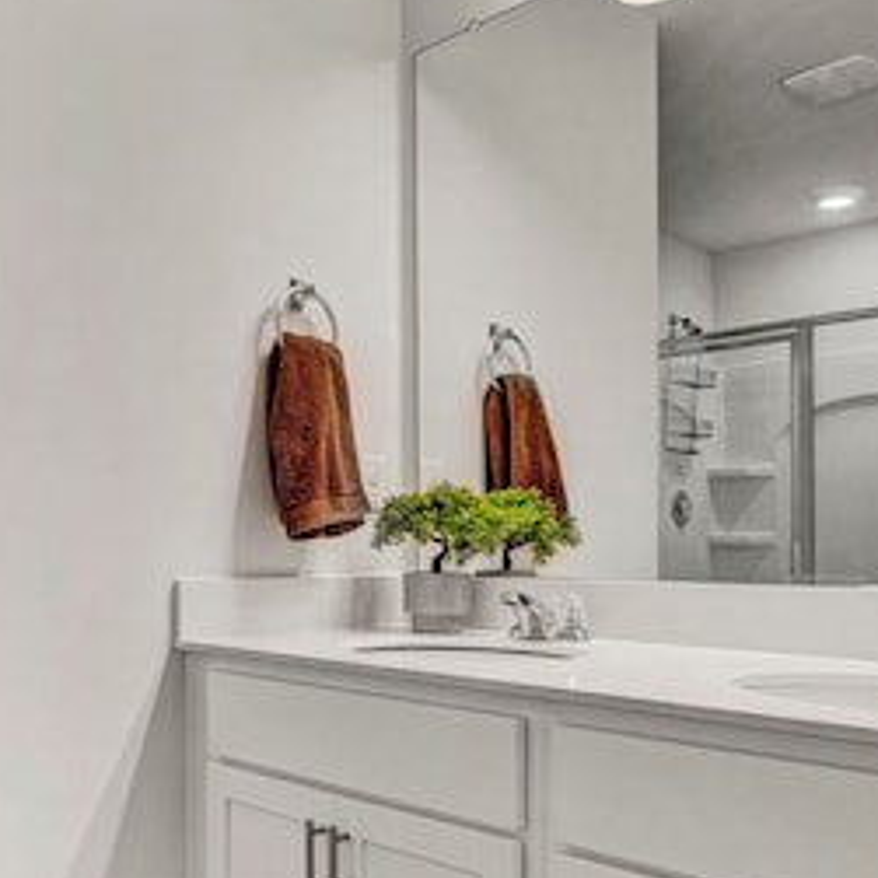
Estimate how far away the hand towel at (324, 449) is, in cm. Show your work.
Edge pixels: (287, 330), (326, 539)
Physical size ≈ 38.8 cm
Apparent size = √((326 − 287)² + (539 − 330)²) = 213 px
Focal length ≈ 1060 px
Depth = focal length × physical size ÷ apparent size = 1060 × 38.8 ÷ 213 = 193.1 cm
